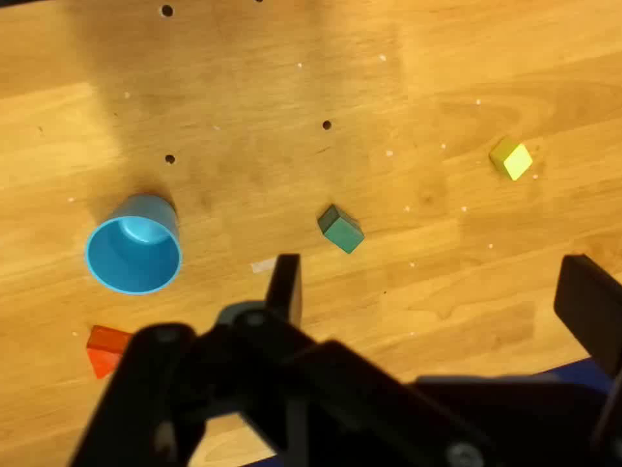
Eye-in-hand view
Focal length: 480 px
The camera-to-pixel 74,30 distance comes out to 431 mm.
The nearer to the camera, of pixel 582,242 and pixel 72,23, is pixel 72,23.
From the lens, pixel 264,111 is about 472 mm away.
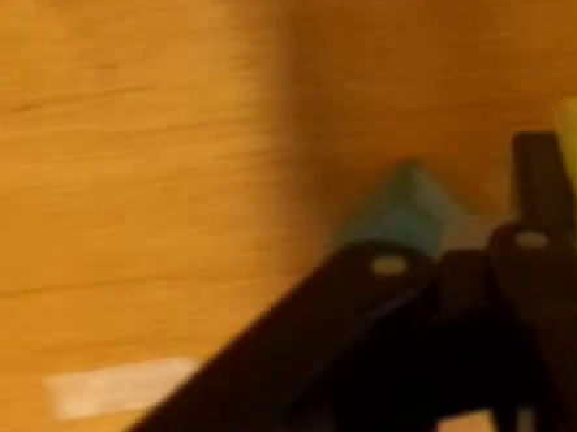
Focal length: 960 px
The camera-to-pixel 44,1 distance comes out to 246 mm.
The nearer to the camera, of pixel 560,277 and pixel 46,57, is pixel 560,277.
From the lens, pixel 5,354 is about 280 mm away.
